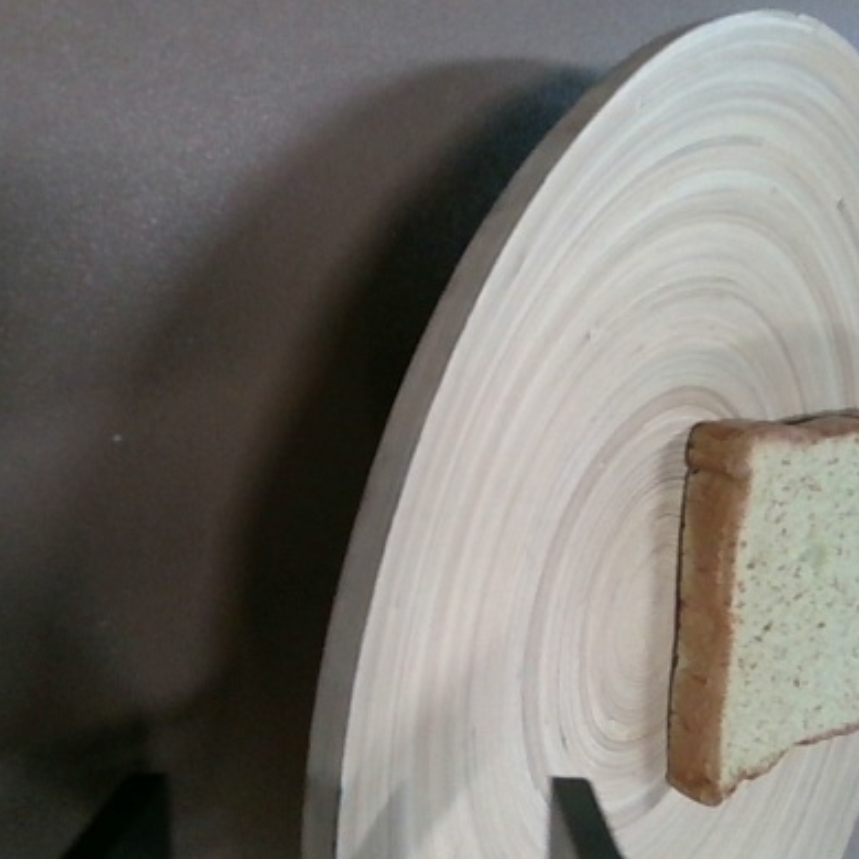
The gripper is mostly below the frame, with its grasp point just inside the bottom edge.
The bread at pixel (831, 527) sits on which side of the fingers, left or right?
right
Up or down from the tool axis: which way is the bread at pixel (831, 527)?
up
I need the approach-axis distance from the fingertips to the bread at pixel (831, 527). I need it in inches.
4.2 in
